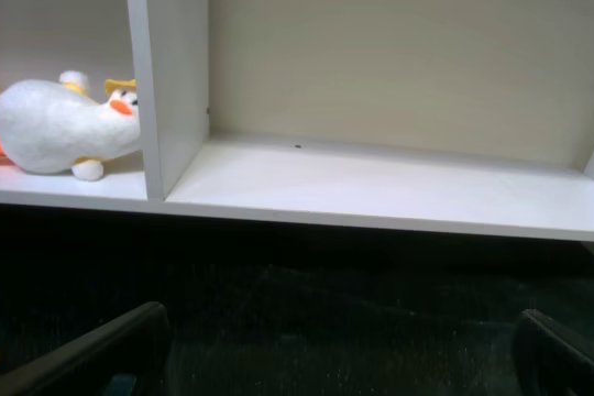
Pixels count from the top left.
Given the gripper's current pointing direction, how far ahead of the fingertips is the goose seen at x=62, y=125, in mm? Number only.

207

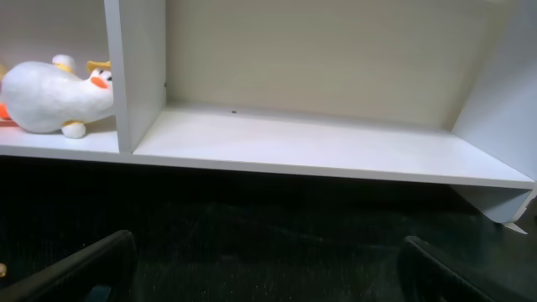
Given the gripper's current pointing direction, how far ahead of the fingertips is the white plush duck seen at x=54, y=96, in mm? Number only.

207

